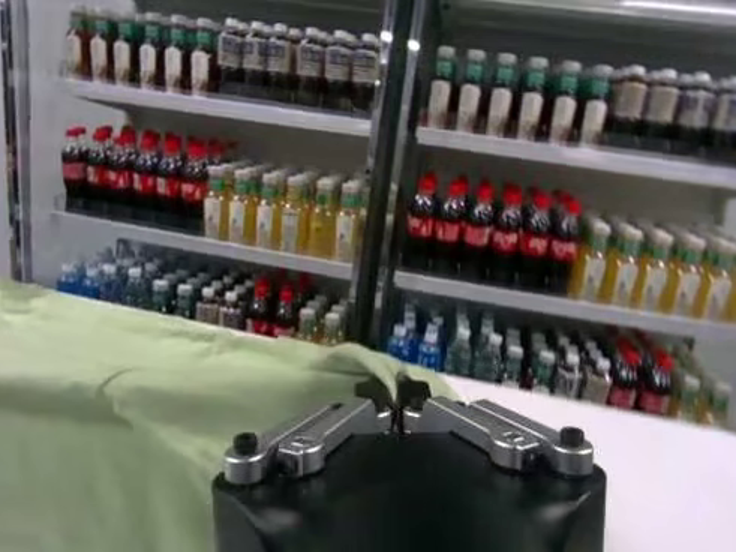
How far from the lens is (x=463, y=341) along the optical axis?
127.4 centimetres

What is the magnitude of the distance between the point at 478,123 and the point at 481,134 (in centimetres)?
2.8

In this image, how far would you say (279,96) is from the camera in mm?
1315

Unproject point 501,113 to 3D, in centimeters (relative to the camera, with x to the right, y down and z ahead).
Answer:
(32.7, -39.7, 120.8)

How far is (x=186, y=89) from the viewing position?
53.40 inches

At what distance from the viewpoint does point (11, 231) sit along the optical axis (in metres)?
1.40

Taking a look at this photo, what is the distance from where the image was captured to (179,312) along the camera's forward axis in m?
1.44

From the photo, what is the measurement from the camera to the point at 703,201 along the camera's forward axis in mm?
1433

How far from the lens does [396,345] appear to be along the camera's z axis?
1310mm

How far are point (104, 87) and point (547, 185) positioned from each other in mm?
1276

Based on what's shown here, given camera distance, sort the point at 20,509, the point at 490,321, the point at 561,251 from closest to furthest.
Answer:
1. the point at 20,509
2. the point at 561,251
3. the point at 490,321

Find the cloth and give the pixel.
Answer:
(45,405)

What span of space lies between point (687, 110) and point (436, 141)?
1.912 feet

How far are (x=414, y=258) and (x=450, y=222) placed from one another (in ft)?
0.42

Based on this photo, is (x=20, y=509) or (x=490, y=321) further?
(x=490, y=321)

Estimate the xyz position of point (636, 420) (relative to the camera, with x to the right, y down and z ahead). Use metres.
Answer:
(0.270, 0.145, 0.489)

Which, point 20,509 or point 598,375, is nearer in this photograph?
point 20,509

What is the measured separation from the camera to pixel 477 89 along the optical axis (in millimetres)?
1209
